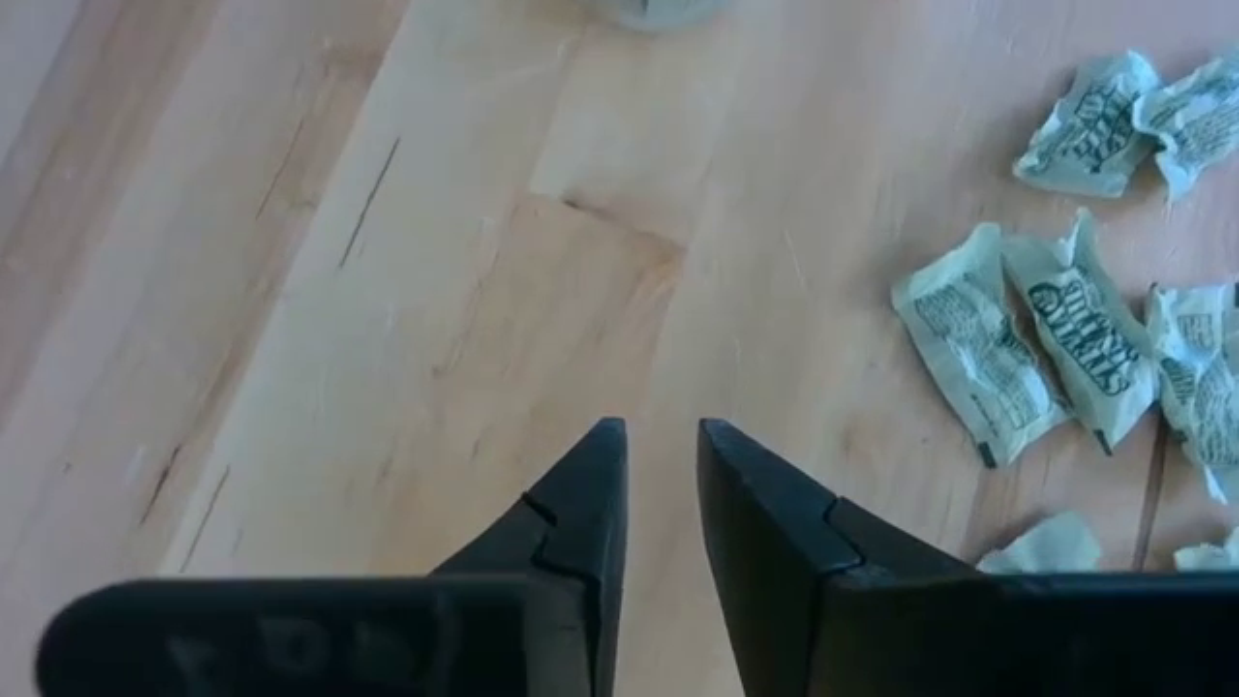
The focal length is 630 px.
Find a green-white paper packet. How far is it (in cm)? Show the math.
Pixel: (1094, 339)
Edge pixels: (1048, 240), (1133, 424)
Size in the image = sqrt((1133 - 1048)^2 + (424 - 240)^2) = 203 px
Real size ≈ 5.0 cm
Depth = focal length * real size / size in the image = 630 * 5.0 / 203 = 15.5 cm
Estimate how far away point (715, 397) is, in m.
0.154
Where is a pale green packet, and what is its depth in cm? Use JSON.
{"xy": [1193, 312], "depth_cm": 16.4}
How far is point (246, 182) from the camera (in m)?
0.154
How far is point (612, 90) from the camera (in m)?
0.165
